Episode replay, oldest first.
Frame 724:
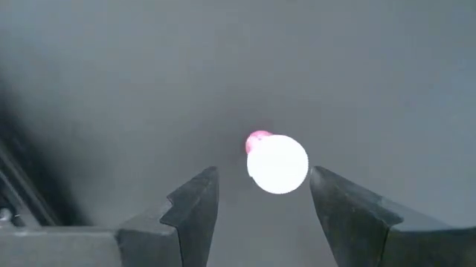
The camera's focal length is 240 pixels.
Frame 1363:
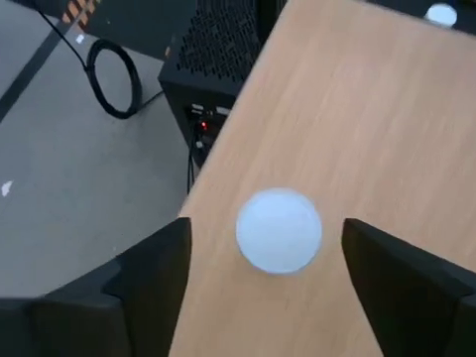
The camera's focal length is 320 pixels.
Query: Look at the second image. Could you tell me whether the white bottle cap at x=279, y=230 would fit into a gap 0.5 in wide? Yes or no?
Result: No
